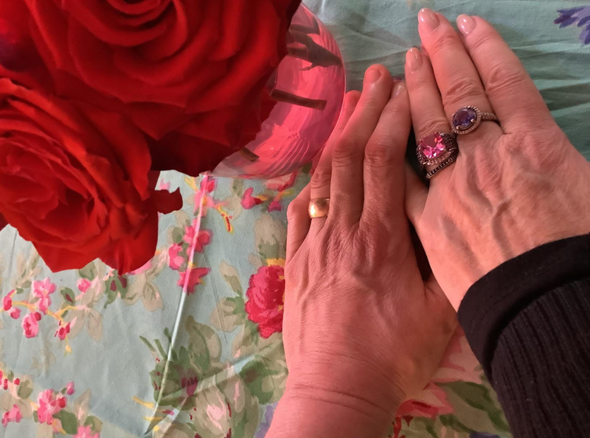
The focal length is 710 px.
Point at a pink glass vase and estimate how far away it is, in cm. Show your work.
Pixel: (297, 105)
Edge pixels: (264, 177), (328, 31)
Size in the image = √((328 − 264)² + (177 − 31)²) = 159 px
Real size ≈ 9.5 cm
Depth = focal length × real size / size in the image = 710 × 9.5 / 159 = 42.4 cm
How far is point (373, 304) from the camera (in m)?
0.44
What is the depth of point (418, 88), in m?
0.44
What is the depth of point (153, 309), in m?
0.55
